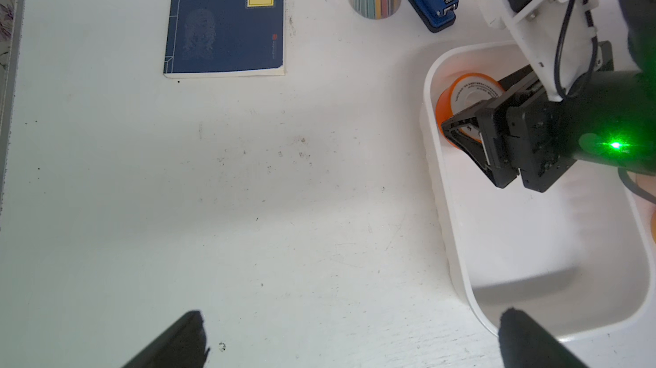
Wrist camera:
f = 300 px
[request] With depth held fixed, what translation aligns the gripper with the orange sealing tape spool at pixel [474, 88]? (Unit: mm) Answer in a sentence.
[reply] The alignment correction needed for the orange sealing tape spool at pixel [474, 88] in the gripper's frame is 113 mm right and 11 mm up.
